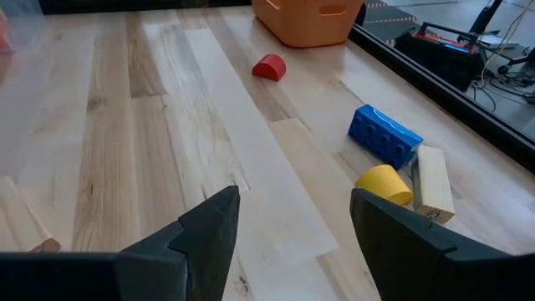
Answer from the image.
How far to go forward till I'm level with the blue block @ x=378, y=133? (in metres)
0.151 m.

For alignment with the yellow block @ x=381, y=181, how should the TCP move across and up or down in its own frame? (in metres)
0.079 m to the right; 0.044 m down.

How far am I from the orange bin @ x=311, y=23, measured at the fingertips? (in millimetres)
356 mm.

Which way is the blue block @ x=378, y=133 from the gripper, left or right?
Right.

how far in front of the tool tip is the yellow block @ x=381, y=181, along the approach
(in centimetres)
10.4 cm.

